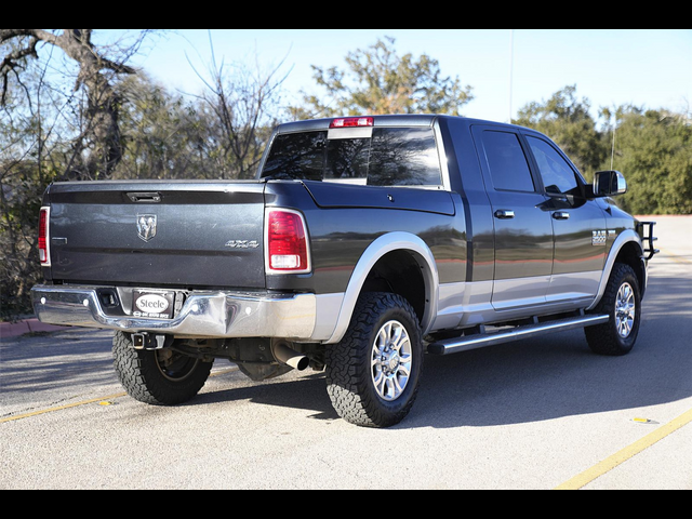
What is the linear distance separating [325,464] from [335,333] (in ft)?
2.65

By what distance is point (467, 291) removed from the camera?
20.2 feet

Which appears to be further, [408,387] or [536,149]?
[536,149]

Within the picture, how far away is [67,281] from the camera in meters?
5.38

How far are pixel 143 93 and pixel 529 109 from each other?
5156 centimetres

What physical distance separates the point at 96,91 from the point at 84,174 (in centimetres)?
133

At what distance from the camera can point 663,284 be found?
14523 millimetres

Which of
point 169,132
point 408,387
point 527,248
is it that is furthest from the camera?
point 169,132

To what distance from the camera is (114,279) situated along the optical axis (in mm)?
5141

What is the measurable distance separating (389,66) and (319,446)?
4076 centimetres

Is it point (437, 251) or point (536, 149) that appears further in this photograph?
point (536, 149)

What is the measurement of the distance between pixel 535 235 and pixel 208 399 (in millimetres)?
2994

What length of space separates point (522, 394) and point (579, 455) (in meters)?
1.62

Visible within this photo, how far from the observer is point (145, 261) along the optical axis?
16.4 feet

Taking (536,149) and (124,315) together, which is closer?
(124,315)

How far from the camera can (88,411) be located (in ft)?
19.1

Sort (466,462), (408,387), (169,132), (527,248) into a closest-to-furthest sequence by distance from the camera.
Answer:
(466,462) → (408,387) → (527,248) → (169,132)

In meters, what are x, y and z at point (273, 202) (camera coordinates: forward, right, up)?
(4.63, -0.42, 0.32)

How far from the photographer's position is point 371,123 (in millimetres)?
6441

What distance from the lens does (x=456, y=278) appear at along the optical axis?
236 inches

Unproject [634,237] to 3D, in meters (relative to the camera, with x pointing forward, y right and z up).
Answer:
(8.35, 2.96, 0.23)

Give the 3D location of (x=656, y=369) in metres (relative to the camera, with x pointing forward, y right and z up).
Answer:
(7.42, 2.84, -1.00)

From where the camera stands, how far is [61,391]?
21.1ft
